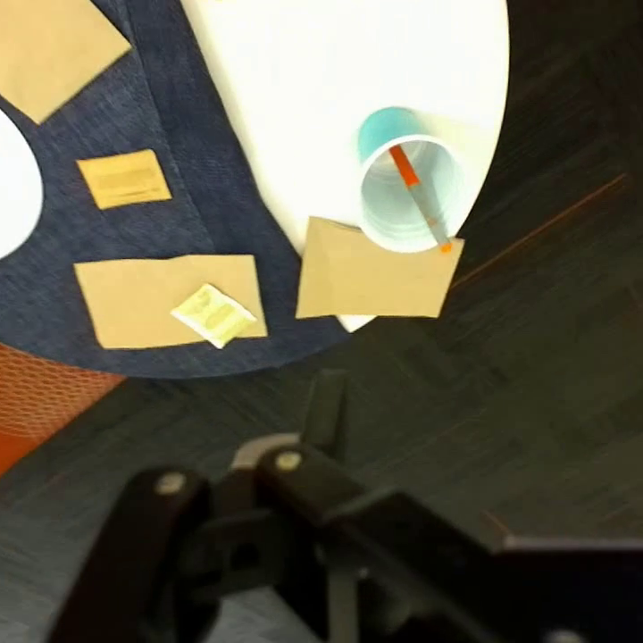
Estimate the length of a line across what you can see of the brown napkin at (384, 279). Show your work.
Physical size: about 16.1 cm
Edge pixels: (301, 267), (447, 289)
Apparent size = sqrt((447 - 301)^2 + (289 - 267)^2) = 148 px
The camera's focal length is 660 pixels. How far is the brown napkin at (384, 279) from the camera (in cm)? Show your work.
Distance = focal length * physical size / apparent size = 660 * 16.1 / 148 = 71.8 cm
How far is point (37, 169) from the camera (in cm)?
55.7
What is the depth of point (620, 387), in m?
1.960
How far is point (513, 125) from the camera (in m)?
1.398
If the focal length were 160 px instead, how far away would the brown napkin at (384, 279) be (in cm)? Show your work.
Distance = focal length * physical size / apparent size = 160 * 16.1 / 148 = 17.4 cm
